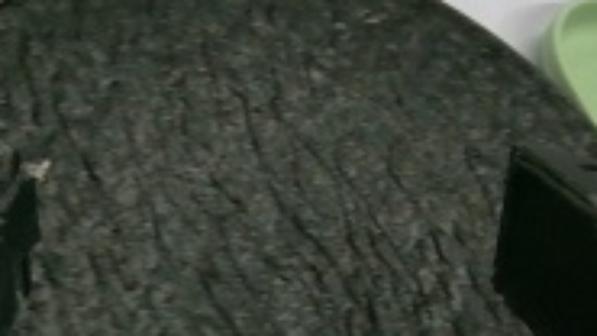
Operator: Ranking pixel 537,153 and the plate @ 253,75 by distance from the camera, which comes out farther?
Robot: The plate @ 253,75
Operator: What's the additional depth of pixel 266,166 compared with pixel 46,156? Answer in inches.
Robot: Roughly 1.1 inches
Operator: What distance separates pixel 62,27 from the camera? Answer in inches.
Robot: Roughly 6.6 inches
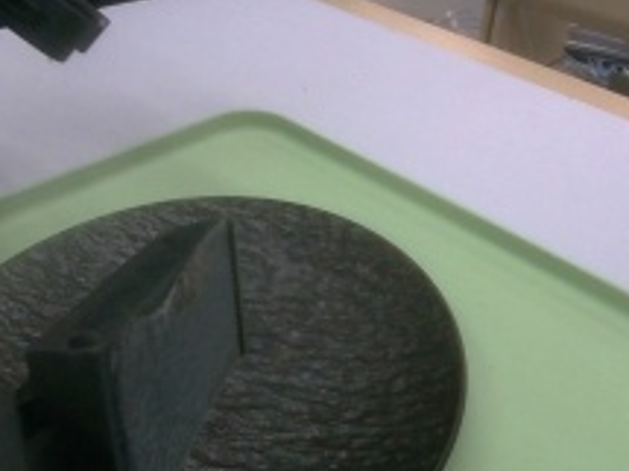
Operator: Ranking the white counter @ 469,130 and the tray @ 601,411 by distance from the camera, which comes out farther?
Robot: The white counter
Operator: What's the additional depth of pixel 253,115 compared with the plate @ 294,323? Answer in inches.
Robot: Roughly 6.5 inches
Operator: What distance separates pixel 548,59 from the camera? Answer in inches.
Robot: Roughly 86.1 inches
